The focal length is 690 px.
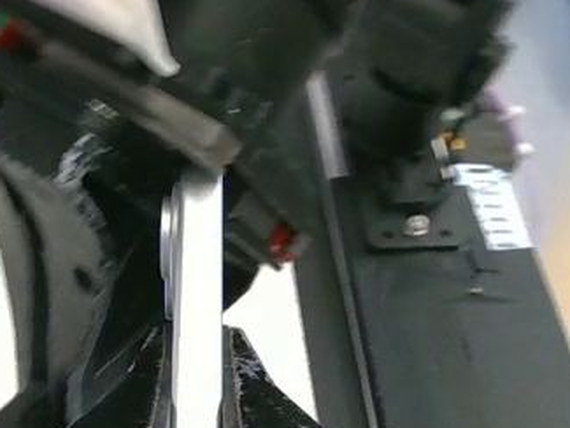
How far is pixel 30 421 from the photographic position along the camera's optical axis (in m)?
0.178

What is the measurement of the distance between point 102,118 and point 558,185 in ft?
1.530

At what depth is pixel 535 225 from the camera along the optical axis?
0.499 m

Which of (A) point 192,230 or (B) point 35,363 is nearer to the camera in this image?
(A) point 192,230

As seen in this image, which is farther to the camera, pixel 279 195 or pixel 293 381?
pixel 293 381

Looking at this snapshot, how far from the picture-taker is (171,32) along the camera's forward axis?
138 millimetres

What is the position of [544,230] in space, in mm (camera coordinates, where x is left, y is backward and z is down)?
(-178, -498, 12)

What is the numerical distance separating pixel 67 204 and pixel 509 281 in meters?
0.376

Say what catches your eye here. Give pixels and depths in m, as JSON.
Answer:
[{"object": "thin pale plate", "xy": [192, 271], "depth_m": 0.099}]

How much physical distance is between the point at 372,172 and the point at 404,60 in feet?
0.318

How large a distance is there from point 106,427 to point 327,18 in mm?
105

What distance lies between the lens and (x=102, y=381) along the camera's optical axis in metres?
0.172

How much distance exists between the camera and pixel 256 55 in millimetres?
146

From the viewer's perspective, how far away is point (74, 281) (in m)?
0.164

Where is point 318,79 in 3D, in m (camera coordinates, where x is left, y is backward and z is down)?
(-0.024, -0.541, -0.102)

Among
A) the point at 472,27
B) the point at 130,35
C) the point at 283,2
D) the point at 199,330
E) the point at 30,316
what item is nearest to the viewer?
the point at 199,330

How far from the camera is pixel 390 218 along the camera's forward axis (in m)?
0.470

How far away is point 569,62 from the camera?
0.608 metres
